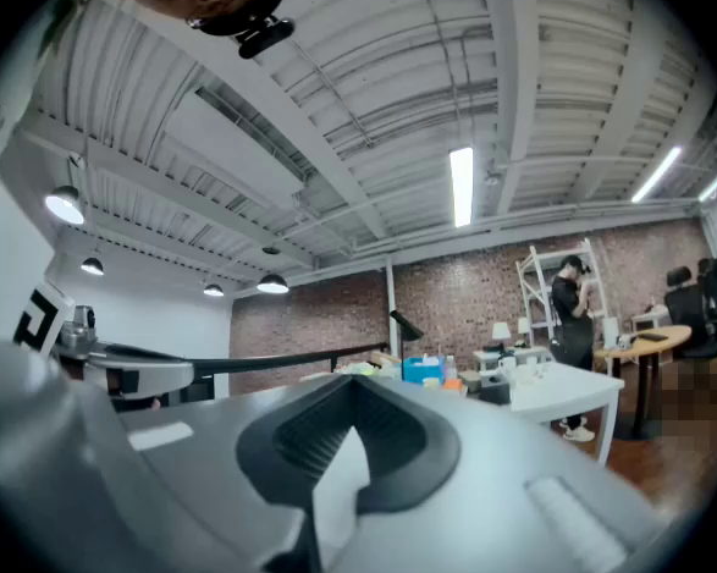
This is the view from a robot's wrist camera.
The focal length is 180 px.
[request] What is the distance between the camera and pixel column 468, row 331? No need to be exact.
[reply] 100 in or so.
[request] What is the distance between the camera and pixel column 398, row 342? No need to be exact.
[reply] 117 in or so.
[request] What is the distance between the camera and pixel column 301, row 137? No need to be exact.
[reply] 52 in or so.
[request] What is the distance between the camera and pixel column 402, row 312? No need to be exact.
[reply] 122 in or so.
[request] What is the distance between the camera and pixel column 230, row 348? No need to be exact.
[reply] 208 in or so.
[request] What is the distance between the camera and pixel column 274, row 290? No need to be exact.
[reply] 116 in or so.
